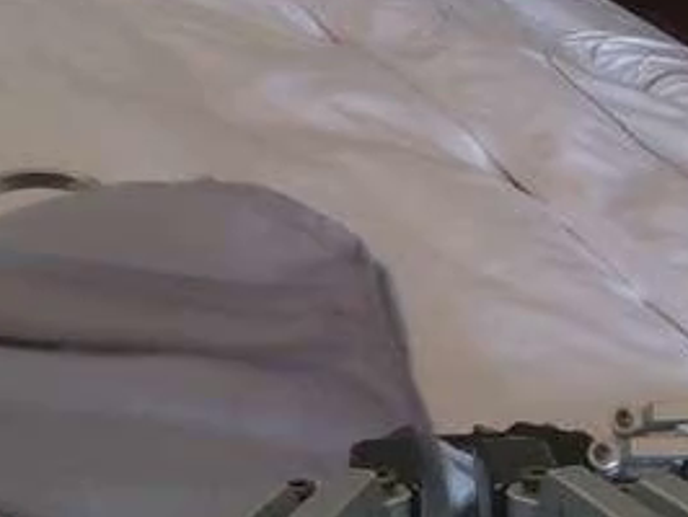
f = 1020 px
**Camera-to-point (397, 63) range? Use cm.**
Its depth is about 99.7 cm.

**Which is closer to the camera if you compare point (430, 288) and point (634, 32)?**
Closer: point (430, 288)

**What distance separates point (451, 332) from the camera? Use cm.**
Roughly 55.6 cm.

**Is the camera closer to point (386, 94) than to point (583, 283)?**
nope

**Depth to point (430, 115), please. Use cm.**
I'd estimate 87.4 cm.

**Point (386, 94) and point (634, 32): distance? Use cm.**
100.0 cm or so.

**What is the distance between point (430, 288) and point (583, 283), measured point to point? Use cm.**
Looks like 15.2 cm.

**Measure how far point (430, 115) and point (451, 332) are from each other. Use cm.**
It's about 35.8 cm.

